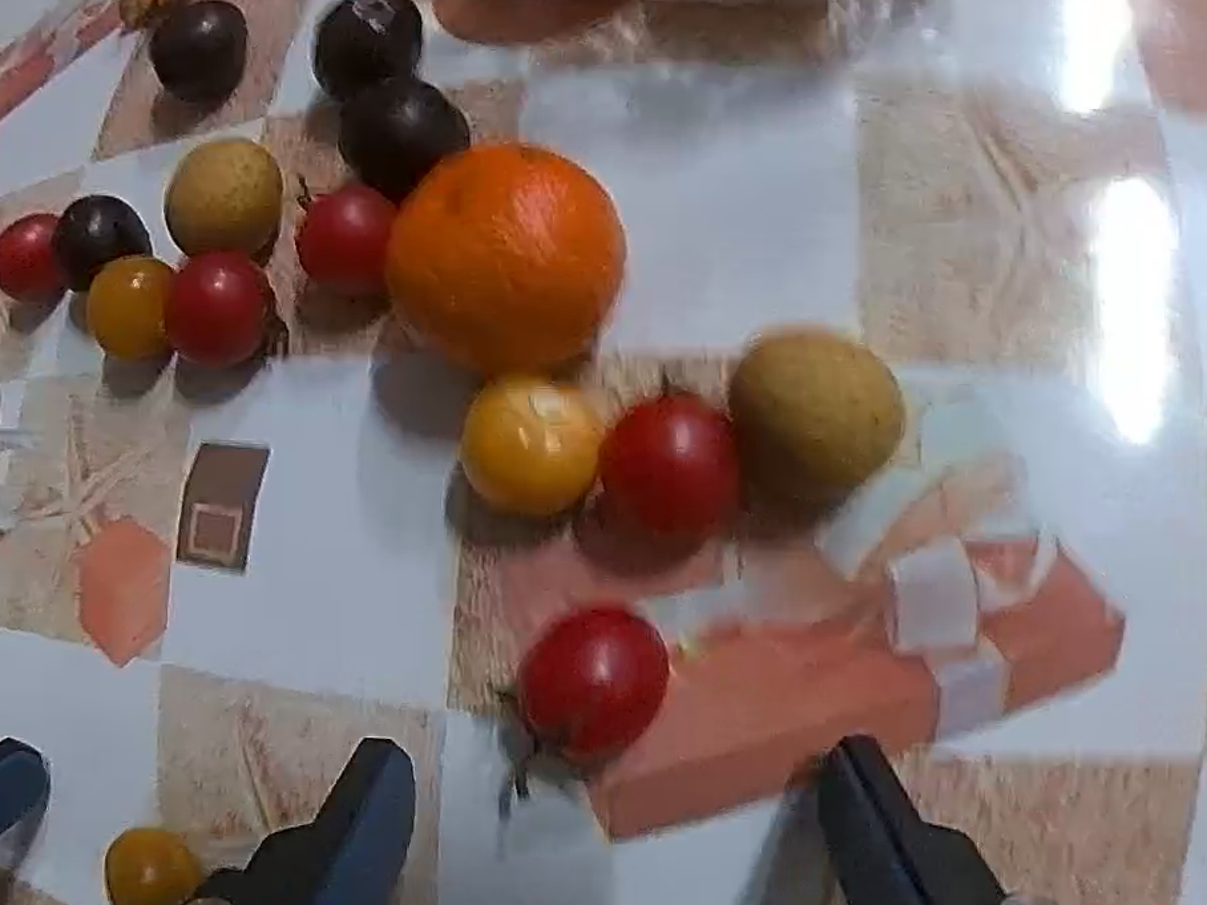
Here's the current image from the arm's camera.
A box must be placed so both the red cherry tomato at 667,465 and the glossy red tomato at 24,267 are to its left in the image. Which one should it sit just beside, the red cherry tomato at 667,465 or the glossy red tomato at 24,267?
The red cherry tomato.
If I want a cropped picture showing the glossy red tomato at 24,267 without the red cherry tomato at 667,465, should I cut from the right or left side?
Right.
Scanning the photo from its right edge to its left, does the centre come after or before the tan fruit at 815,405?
After.
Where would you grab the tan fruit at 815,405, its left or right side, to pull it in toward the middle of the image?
Left.
